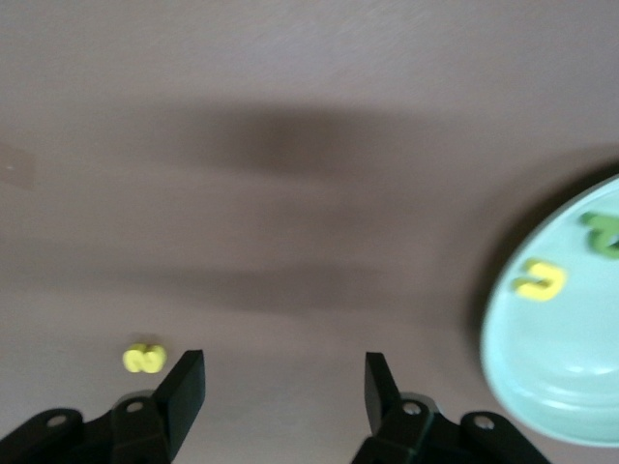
* **fingertip distance (the blue plate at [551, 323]) (cm):** 18.2
